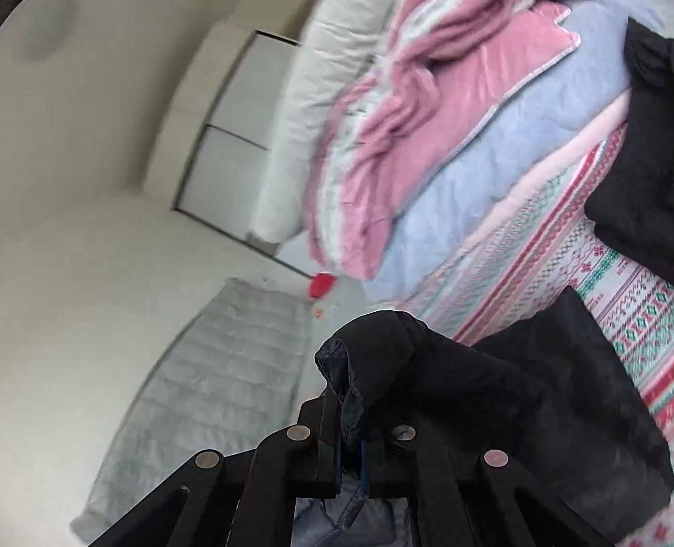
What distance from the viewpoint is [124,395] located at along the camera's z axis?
89.7cm

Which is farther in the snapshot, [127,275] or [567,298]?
[127,275]

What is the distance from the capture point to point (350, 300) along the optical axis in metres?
1.286

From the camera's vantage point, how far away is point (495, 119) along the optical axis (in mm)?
400

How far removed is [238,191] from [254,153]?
340 millimetres

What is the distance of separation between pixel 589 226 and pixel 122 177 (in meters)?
2.854

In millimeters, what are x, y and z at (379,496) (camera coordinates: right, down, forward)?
(11, 59, 63)

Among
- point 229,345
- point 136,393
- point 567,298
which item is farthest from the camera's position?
point 229,345

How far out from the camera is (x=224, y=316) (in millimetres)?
1615

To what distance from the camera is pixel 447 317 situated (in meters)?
0.563

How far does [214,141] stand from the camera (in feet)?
6.817

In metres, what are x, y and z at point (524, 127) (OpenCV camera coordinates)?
(0.294, -0.241, 0.367)

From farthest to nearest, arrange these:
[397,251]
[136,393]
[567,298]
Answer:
[136,393] > [397,251] > [567,298]

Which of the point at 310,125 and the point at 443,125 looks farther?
the point at 310,125

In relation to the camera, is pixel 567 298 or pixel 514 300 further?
pixel 514 300

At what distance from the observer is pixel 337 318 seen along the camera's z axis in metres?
1.318

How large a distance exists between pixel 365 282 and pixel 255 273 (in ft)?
5.394

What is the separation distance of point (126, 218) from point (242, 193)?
0.994 meters

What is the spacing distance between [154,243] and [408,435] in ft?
7.373

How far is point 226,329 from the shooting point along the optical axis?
152.7 centimetres

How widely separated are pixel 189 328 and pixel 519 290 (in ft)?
4.855

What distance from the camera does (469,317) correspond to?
1.627ft

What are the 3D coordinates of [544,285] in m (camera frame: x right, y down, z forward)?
(0.298, 0.012, 0.356)
